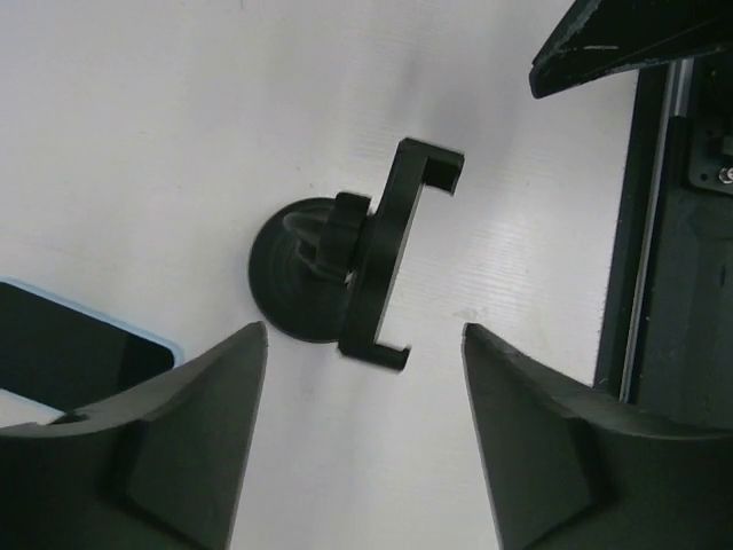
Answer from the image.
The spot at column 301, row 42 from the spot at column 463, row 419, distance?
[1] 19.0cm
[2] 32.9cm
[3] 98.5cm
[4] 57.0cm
[2] 32.9cm
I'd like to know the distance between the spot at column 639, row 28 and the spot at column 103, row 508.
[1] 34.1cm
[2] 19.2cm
[2] 19.2cm
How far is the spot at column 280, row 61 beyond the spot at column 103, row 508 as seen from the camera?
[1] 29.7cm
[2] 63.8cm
[1] 29.7cm
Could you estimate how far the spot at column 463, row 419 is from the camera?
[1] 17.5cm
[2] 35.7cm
[2] 35.7cm
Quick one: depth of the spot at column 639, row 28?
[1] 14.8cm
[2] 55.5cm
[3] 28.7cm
[1] 14.8cm
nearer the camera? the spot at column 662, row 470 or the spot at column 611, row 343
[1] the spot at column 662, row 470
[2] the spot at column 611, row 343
[1] the spot at column 662, row 470
